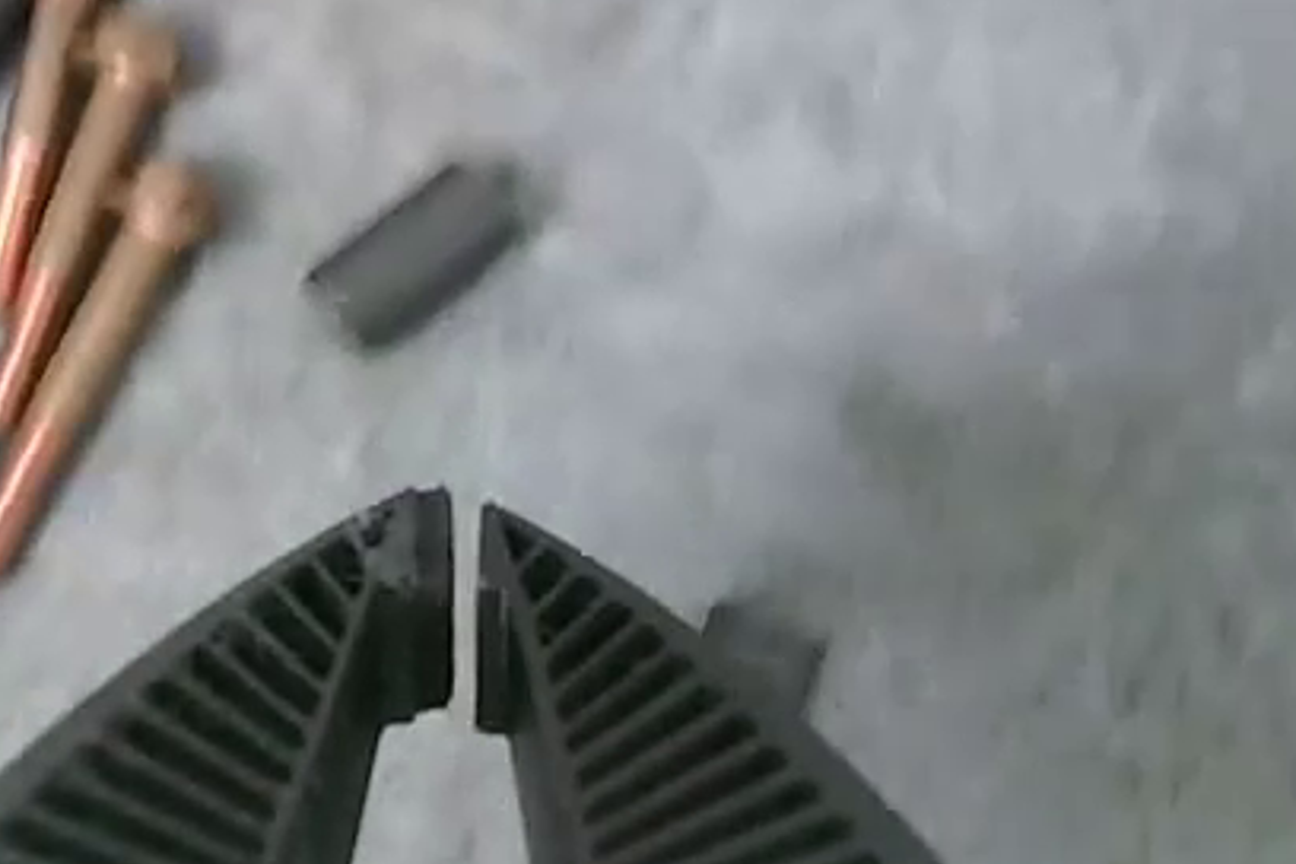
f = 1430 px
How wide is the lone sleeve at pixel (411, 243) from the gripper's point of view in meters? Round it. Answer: 0.02 meters
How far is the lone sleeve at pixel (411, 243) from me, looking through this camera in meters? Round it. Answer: 0.23 meters
